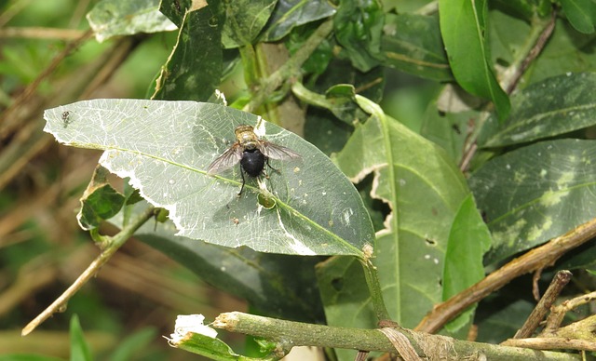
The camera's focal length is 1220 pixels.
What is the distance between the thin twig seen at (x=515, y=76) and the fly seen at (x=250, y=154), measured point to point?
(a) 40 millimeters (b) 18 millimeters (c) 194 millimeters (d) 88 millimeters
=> (d) 88 millimeters
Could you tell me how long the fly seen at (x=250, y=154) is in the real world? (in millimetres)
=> 18 millimeters
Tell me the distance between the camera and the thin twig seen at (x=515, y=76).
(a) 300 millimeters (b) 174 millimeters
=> (a) 300 millimeters
